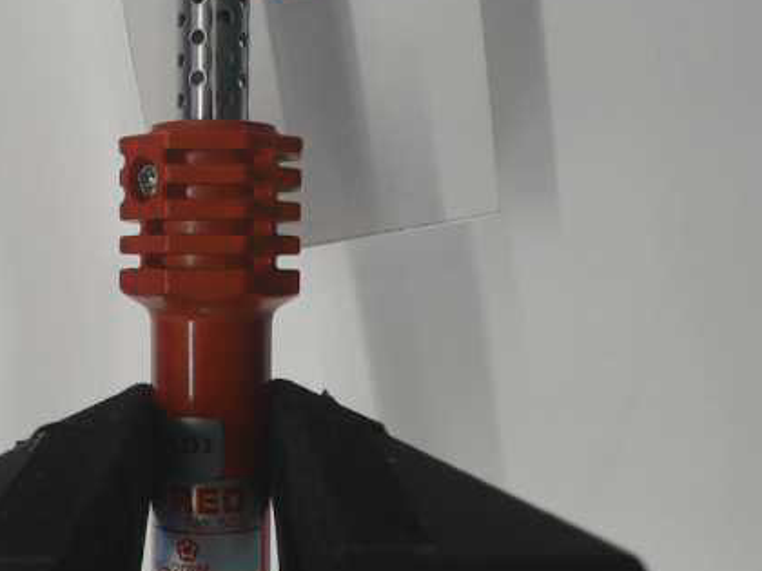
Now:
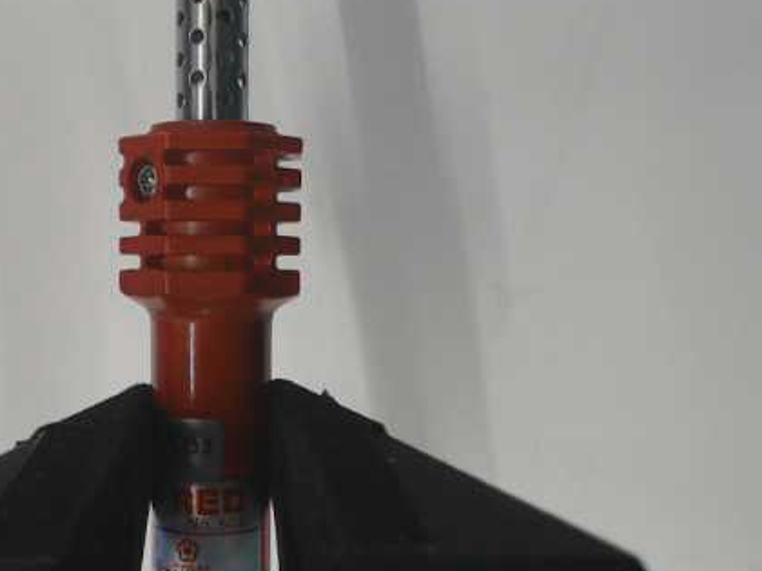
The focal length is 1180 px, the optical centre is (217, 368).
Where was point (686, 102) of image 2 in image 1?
[737, 419]
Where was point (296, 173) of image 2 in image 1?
on the gripper
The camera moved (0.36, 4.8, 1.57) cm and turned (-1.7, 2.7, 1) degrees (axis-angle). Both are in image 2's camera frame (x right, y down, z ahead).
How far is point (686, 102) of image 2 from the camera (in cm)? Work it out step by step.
Match in image 1: (737, 419)
Lens distortion: small
Without the rotation = (737, 419) rotated by (1.7, -2.7, -1) degrees = (672, 375)
Shift in y = 375 - 102 = 273 px
Pixels from centre = 375 - 368 = 7 px
Depth = (focal length * move down - pixels from centre * move ahead) / shift = (1180 * 4.8 - 7 * 1.57) / 273 = (5664 - 10.99) / 273 = 5653.01 / 273 = 20.7 cm
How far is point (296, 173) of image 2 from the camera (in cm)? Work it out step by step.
Match in image 1: it moves with the camera, so can't triangulate
Depth: about 15.7 cm
